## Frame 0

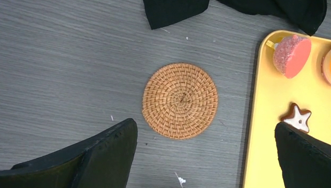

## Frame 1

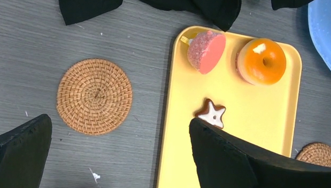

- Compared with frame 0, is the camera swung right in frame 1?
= yes
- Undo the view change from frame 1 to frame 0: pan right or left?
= right
